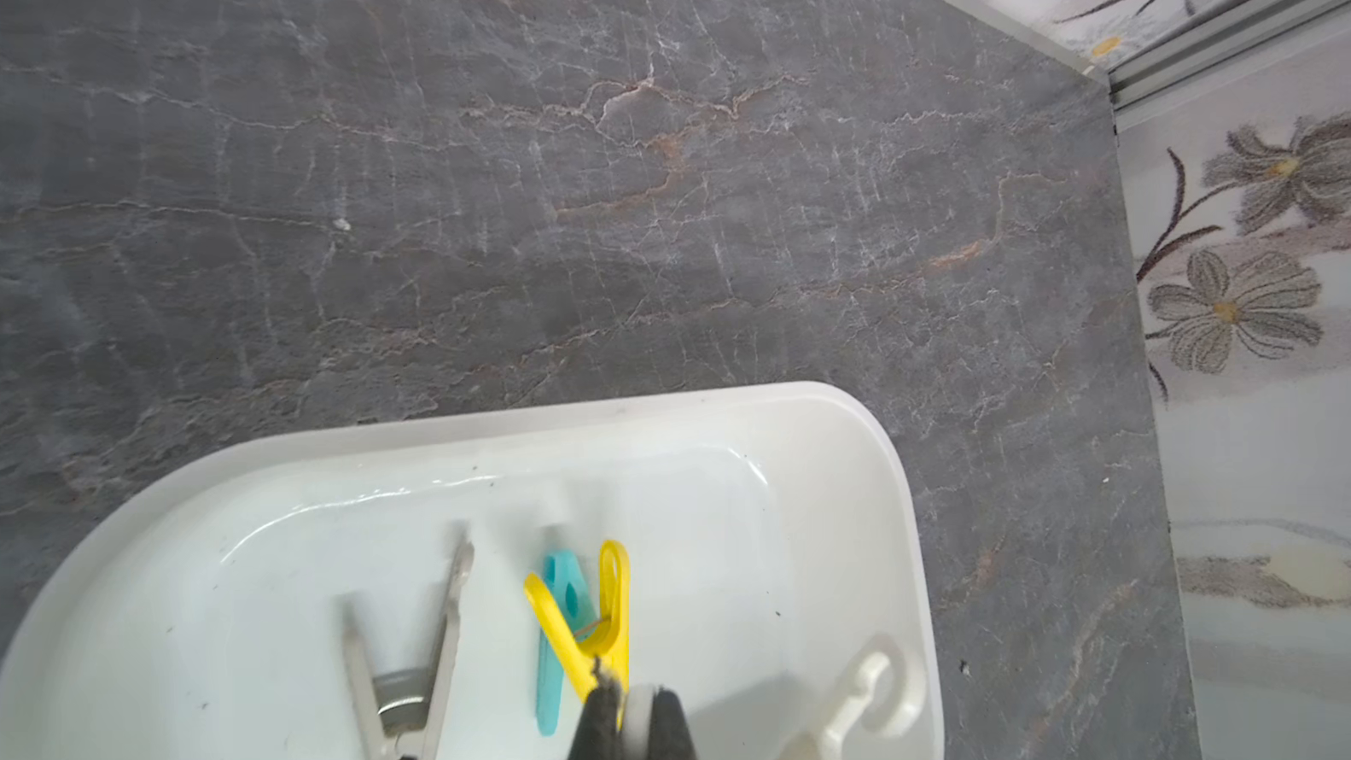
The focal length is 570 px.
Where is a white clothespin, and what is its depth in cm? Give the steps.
Pixel: (402, 700)
Edges: (347, 675), (448, 693)
Size in the image = sqrt((448 - 347)^2 + (693 - 675)^2) = 103 px
Actual size: about 2.9 cm
Distance = focal length * actual size / size in the image = 570 * 2.9 / 103 = 16.0 cm
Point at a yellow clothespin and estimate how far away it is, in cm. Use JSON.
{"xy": [601, 646], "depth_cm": 18.8}
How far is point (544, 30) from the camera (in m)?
0.234
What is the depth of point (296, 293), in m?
0.181
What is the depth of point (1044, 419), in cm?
38.2
